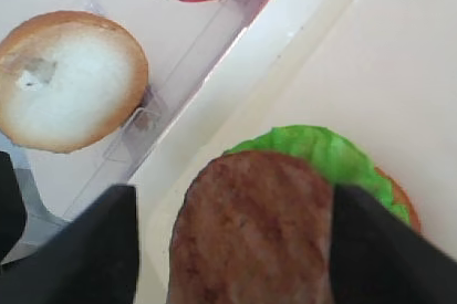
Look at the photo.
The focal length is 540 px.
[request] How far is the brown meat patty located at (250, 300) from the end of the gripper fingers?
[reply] 0.108 m
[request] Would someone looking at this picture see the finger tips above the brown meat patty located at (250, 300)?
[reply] yes
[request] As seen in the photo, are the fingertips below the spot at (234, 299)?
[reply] no
